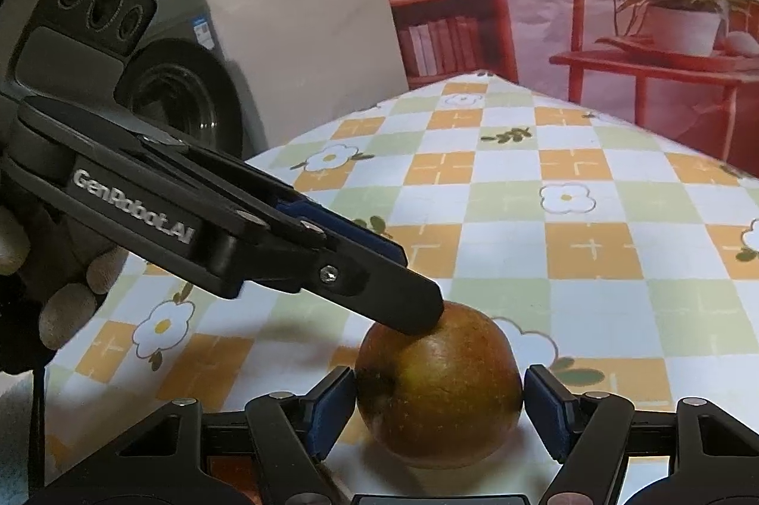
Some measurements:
1. To pick up the apple, how wide is it across?
A. 7.3 centimetres
B. 5.2 centimetres
B.
2. What's the z-distance of the apple from the camera?
A. 8.0 centimetres
B. 12.2 centimetres
C. 18.7 centimetres
B.
3. For this image, determine the depth of the checked tablecloth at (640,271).
A. 23.7 centimetres
B. 12.5 centimetres
A.
